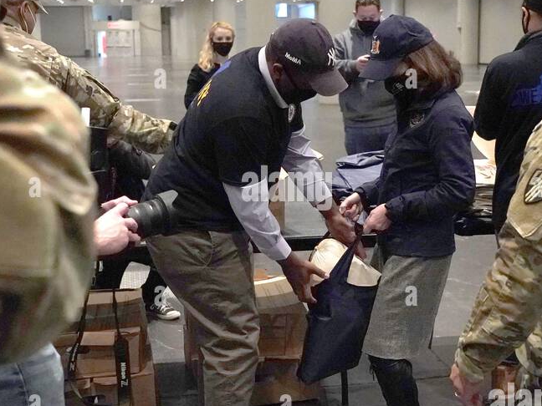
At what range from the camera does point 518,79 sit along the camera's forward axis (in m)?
3.43

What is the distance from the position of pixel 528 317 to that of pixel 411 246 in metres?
1.21

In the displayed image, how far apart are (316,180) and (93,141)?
3.13 feet

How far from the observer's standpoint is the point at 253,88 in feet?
9.46

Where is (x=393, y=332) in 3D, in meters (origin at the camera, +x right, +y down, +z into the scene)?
(0.47, 0.50, 3.12)

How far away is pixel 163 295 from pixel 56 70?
8.06ft

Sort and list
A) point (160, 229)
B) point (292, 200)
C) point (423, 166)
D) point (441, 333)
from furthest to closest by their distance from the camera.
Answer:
point (441, 333)
point (292, 200)
point (423, 166)
point (160, 229)

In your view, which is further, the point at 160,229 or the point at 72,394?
the point at 72,394

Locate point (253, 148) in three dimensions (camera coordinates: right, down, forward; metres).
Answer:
(-0.06, -0.19, 2.85)

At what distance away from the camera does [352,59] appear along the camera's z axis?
18.0ft

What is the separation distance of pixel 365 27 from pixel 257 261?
1824 millimetres

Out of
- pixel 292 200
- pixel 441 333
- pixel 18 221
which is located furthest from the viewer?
pixel 441 333

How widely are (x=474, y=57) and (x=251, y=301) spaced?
1221 inches

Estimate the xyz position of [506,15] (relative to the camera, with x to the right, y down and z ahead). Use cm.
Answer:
(885, -705, 3064)

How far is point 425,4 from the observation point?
3847 centimetres

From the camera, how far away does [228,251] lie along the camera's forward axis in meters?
3.03

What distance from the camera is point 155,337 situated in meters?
4.76

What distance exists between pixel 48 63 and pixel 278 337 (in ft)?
5.23

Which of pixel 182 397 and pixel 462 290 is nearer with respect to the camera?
pixel 182 397

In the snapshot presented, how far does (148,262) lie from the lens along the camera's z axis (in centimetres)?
453

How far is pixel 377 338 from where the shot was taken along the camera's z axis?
10.3 feet

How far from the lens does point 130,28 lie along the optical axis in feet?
193

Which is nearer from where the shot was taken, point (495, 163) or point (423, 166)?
point (423, 166)
